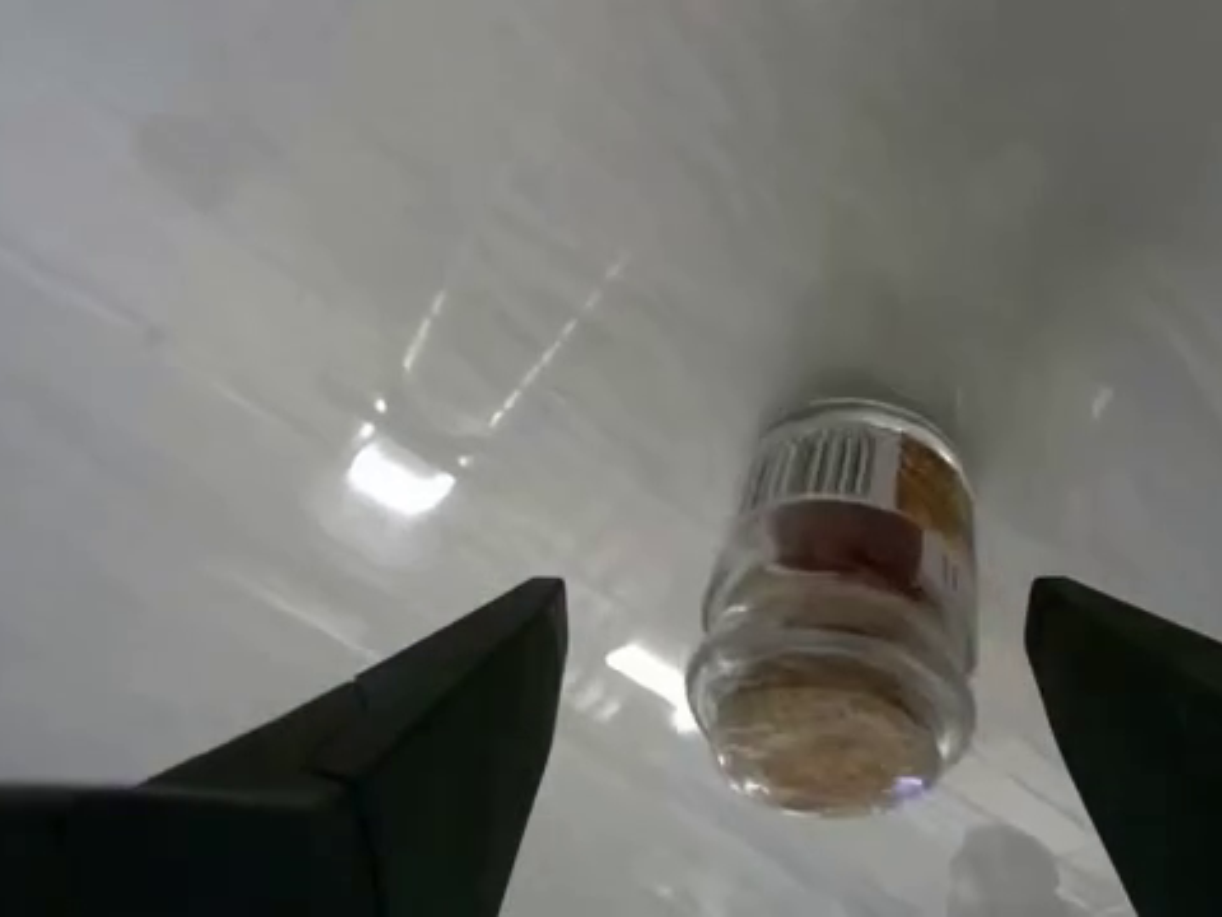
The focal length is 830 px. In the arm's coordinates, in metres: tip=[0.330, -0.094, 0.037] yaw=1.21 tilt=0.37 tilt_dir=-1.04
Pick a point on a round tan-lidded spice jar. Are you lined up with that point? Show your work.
Round tan-lidded spice jar: at (833, 612)
Going straight down, the gripper lands at: (801, 610)
Gap right in the picture ≈ 0.005 m
Gap up in the picture ≈ 0.002 m
Picture right, in the arm's axes = (cos(yaw), sin(yaw)) = (cos(1.21), sin(1.21)) = (0.353, 0.936)
Picture up, in the arm's axes = (-sin(yaw), cos(yaw)) = (-0.936, 0.353)
Move = gap right × picture right + gap up × picture up = 0.005 × (0.353, 0.936) + 0.002 × (-0.936, 0.353) = (0.000, 0.005) m
Target = tip + move = (0.330, -0.094) + (0.000, 0.005) = (0.330, -0.089) m
Length of the move = √(0.000² + 0.005²) = 0.005 m
Lined up (within 0.02 m)? 0.005 < 0.02, so yes
